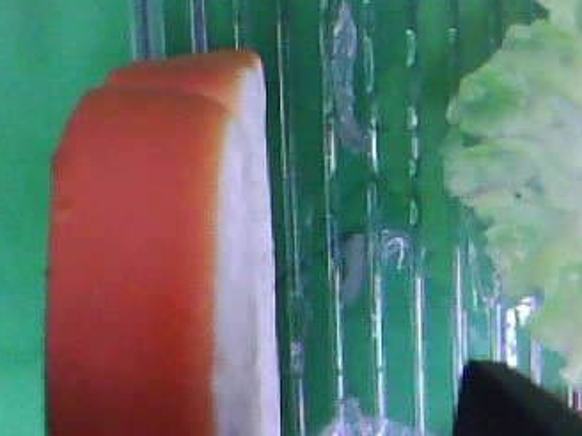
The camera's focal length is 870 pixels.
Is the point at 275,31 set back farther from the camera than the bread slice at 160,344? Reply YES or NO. YES
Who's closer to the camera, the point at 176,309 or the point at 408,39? The point at 176,309 is closest.
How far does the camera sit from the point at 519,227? Looks like 217 mm.
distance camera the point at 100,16 Looks like 211 mm.
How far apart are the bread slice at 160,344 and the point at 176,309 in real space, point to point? approx 4 mm
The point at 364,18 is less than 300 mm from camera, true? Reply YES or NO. YES
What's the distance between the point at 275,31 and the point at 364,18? Around 23 mm, point to point.
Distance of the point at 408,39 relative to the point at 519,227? About 55 mm.
